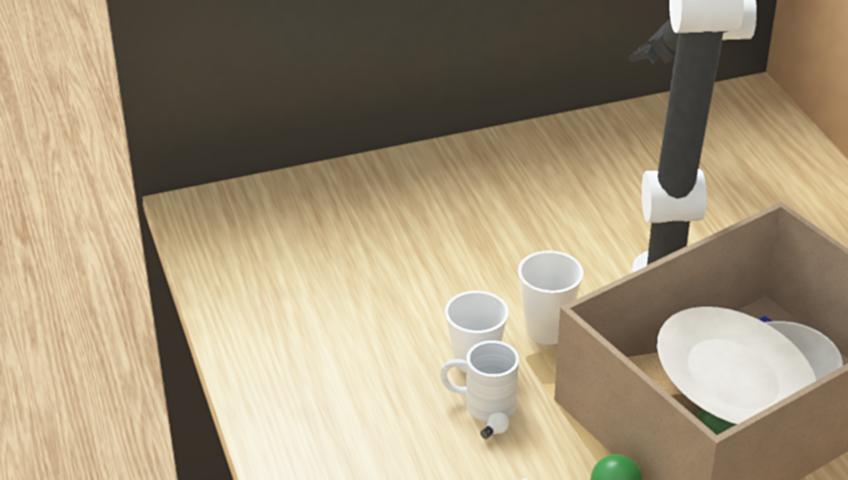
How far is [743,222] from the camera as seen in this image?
87.91 inches

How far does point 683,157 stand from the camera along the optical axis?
2190 millimetres

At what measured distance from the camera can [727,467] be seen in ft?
6.396

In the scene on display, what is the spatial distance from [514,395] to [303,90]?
67.1 cm

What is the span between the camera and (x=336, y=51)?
2522 mm

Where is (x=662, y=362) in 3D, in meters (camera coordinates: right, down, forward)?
(0.312, 0.160, 2.087)

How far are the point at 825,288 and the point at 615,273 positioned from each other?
323mm

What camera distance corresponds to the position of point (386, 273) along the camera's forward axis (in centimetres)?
241.5

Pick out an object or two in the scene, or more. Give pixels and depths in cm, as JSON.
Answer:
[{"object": "bulb", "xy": [495, 425], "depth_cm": 213.2}]

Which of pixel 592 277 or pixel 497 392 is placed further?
pixel 592 277

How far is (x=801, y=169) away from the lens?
8.587 feet

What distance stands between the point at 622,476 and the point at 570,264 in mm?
376

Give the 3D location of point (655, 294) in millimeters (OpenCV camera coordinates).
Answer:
(319, 75, 2193)

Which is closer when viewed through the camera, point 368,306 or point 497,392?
point 497,392

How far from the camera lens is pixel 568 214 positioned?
8.288ft

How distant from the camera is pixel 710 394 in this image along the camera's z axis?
6.842 ft

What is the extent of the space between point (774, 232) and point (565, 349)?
388 mm

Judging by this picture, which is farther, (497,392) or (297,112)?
(297,112)
